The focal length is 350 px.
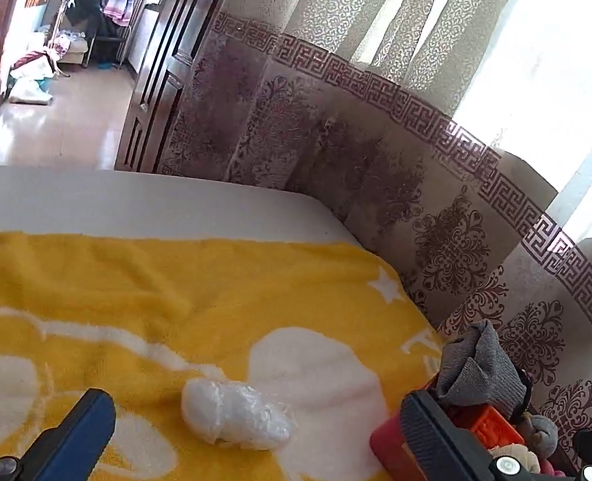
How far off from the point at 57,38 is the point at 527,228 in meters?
4.146

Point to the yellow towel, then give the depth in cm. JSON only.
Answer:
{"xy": [25, 301], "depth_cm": 20.1}

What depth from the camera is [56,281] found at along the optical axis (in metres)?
0.233

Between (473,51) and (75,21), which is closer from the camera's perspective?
(473,51)

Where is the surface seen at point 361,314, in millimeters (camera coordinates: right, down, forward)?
(75, 82, 383)

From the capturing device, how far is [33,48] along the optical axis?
2.300 meters

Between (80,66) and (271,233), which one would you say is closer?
(271,233)

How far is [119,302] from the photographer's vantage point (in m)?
0.246

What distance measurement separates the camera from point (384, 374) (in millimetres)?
315

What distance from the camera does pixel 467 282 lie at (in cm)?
48.0

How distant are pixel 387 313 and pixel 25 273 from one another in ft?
1.270

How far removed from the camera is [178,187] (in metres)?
0.458

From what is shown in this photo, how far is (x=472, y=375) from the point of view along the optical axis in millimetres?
224

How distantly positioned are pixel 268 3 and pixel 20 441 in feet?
2.639

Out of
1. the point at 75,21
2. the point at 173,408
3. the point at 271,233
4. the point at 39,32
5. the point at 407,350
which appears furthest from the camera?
the point at 75,21

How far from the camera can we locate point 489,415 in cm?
21.8

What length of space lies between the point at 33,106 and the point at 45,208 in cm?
276.7

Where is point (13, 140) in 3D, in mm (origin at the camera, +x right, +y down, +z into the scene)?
(-1746, -730, 1618)
